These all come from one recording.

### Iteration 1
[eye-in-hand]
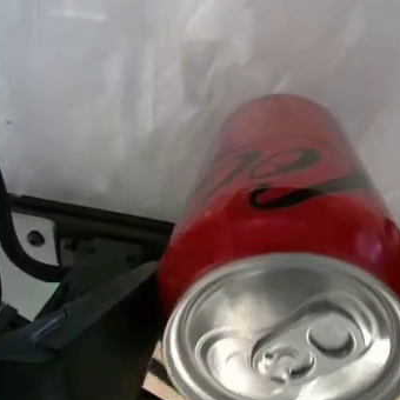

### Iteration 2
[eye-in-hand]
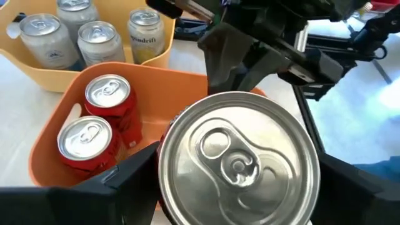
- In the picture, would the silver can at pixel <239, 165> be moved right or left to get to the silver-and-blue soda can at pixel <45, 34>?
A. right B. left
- B. left
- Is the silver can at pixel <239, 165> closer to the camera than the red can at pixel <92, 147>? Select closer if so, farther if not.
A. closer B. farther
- A. closer
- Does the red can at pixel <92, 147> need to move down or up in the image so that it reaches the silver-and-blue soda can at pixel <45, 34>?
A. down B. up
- B. up
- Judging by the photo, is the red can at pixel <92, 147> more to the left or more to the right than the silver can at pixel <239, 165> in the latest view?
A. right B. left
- B. left
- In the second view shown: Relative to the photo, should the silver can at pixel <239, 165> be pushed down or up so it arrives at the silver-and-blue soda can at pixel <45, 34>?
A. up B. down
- A. up
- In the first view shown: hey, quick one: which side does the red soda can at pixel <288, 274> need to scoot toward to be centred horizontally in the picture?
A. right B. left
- B. left
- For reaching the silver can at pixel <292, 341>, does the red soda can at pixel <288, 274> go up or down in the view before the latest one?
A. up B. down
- B. down
